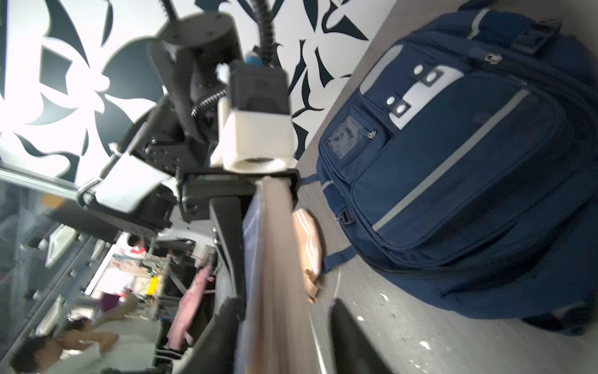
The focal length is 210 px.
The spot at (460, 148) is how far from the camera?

26.0 cm.

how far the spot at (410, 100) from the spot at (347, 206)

20.6 cm.

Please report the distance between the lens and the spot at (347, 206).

42.7 cm.

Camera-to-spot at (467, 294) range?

21.2 cm.

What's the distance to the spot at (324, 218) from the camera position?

54.5 cm.

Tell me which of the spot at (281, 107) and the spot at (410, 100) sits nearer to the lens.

The spot at (281, 107).

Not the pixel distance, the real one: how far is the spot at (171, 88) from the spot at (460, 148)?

32.1 cm.

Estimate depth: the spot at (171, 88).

15.9 cm.

